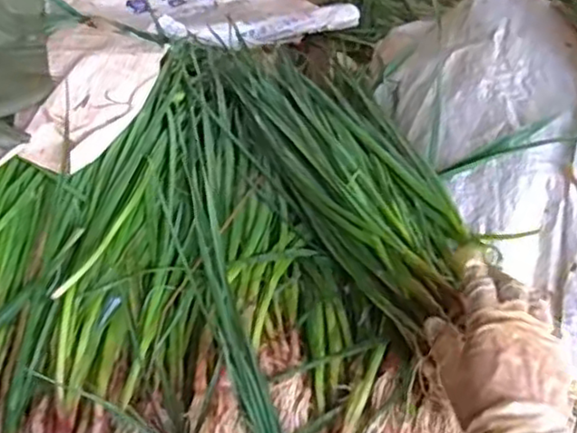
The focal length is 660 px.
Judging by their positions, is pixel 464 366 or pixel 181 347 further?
pixel 181 347

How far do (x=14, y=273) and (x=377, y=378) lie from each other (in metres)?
0.383

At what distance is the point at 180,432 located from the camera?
637 mm

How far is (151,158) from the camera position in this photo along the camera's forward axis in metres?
0.771

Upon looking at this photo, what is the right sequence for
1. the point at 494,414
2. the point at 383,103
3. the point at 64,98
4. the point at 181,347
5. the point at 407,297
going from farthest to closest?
the point at 383,103
the point at 64,98
the point at 181,347
the point at 407,297
the point at 494,414

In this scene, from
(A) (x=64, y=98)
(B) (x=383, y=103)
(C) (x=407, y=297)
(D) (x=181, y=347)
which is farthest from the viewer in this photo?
(B) (x=383, y=103)

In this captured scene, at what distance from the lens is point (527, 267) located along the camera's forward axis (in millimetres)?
654

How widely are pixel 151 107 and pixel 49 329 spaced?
291 mm

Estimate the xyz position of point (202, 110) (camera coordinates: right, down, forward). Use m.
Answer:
(-0.111, -0.139, 0.856)

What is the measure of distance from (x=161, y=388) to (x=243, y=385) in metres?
0.082

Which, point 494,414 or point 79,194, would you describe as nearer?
point 494,414

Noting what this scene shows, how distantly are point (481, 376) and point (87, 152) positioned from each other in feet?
1.637

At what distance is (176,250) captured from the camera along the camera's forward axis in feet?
2.382

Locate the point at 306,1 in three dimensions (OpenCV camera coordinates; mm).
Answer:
(44, -540, 1629)

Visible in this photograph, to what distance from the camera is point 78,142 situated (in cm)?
74.2

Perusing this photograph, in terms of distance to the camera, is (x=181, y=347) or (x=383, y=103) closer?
(x=181, y=347)

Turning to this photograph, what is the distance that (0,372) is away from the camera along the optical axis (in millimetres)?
669

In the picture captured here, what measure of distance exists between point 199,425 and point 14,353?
8.28 inches

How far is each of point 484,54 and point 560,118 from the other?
0.552ft

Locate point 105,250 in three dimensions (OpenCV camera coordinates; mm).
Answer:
(-190, 34, 696)

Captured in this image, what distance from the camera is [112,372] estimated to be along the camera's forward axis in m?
0.666

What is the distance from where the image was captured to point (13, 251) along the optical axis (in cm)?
70.1

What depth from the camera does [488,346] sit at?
0.459m
